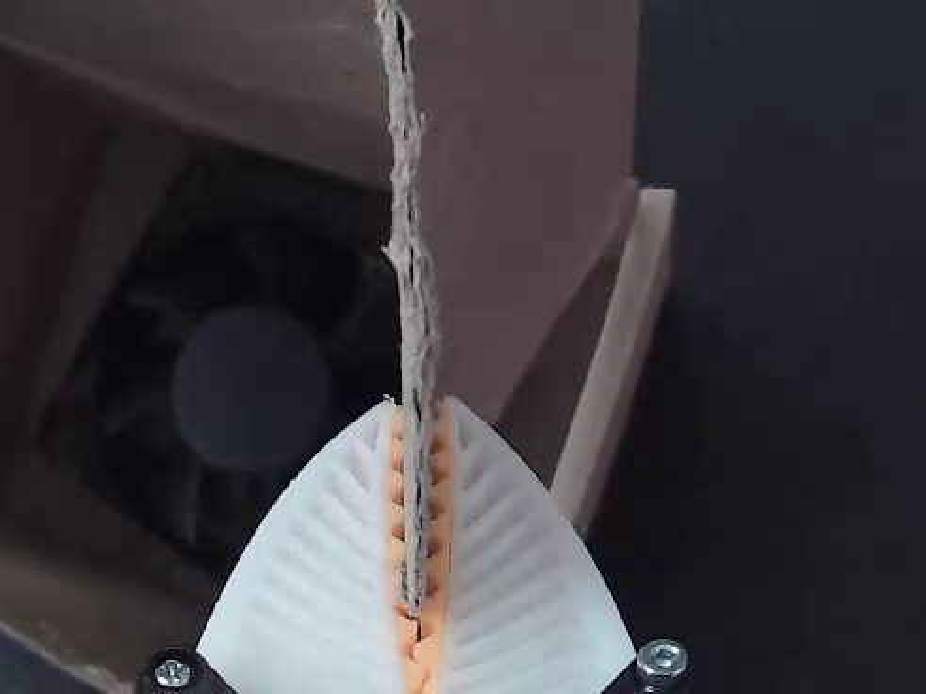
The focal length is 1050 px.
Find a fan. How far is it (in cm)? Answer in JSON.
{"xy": [244, 340], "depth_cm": 26.8}
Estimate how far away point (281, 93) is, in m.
0.23
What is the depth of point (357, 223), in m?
0.27
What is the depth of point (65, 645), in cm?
19.3
